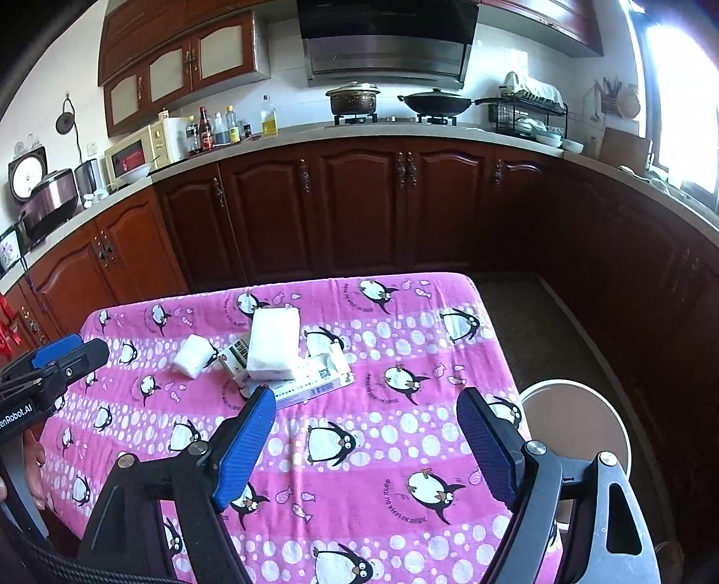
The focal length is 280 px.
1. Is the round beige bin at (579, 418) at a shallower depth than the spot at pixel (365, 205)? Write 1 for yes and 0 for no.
1
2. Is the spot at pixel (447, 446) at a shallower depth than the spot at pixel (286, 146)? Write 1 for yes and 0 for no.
1
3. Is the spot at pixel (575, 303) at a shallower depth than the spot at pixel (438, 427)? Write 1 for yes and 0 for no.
0
